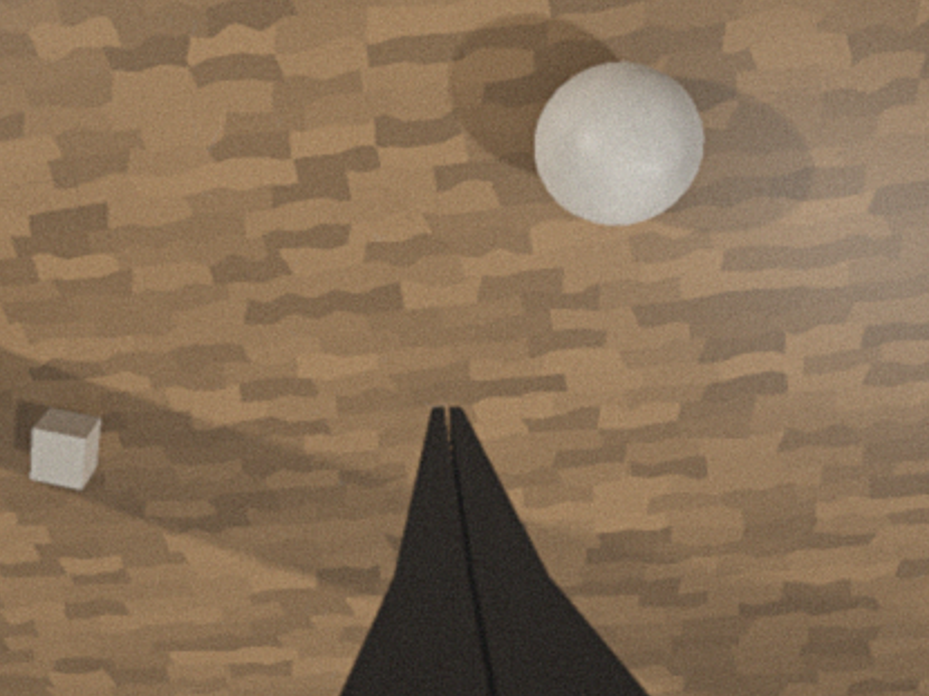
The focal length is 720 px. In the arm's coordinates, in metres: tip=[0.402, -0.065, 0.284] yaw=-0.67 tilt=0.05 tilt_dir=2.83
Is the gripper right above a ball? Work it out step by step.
Ball: pixel (618, 144)
Going straight down, the gripper lands at: (434, 154)
Gap right in the picture ≈ 0.067 m
Gap up in the picture ≈ 0.020 m
Picture right, in the arm's axes = (cos(yaw), sin(yaw)) = (cos(-0.67), sin(-0.67)) = (0.784, -0.621)
Picture up, in the arm's axes = (-sin(yaw), cos(yaw)) = (0.621, 0.784)
Move = gap right * picture right + gap up * picture up = 0.067 * (0.784, -0.621) + 0.020 * (0.621, 0.784) = (0.065, -0.026) m
New position = tip + move = (0.402, -0.065) + (0.065, -0.026) = (0.467, -0.091) m
Length of the move = sqrt(0.065^2 + (-0.026)^2) = 0.070 m
Lined up (within 0.02 m)? 0.070 >= 0.02, so no
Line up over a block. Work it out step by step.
Block: pixel (66, 448)
Going straight down, the gripper lands at: (434, 154)
Gap right in the picture ≈ -0.195 m
Gap up in the picture ≈ -0.157 m
Picture right, in the arm's axes = (cos(yaw), sin(yaw)) = (cos(-0.67), sin(-0.67)) = (0.784, -0.621)
Picture up, in the arm's axes = (-sin(yaw), cos(yaw)) = (0.621, 0.784)
Move = gap right * picture right + gap up * picture up = -0.195 * (0.784, -0.621) + (-0.157) * (0.621, 0.784) = (-0.250, -0.002) m
New position = tip + move = (0.402, -0.065) + (-0.250, -0.002) = (0.152, -0.067) m
Length of the move = sqrt((-0.250)^2 + (-0.002)^2) = 0.250 m
Lined up already (within 0.02 m)? 0.250 >= 0.02, so no
